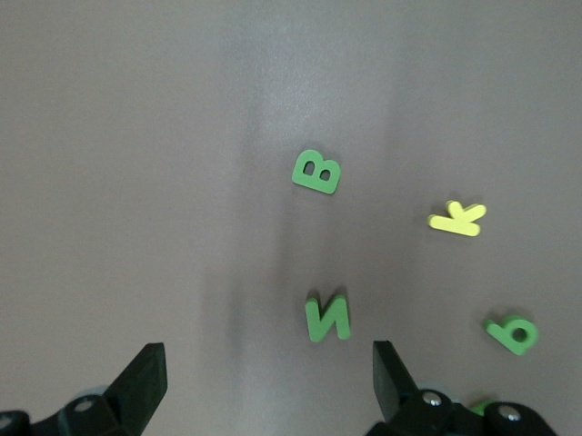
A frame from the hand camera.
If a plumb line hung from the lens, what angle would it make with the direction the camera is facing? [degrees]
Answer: 10 degrees.
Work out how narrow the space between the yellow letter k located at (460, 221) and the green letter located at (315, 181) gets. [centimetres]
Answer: 6.6 cm.
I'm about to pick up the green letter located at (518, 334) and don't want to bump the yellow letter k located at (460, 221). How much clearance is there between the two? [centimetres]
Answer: 6.4 cm.
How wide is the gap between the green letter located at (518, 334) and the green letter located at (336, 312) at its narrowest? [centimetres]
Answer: 9.5 cm.
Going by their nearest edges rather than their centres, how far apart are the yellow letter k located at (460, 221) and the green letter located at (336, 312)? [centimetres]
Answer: 7.7 cm.
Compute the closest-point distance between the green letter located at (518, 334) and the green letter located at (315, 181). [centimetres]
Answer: 14.2 cm.
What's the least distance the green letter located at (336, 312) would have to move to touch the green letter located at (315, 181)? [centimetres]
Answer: 7.3 cm.
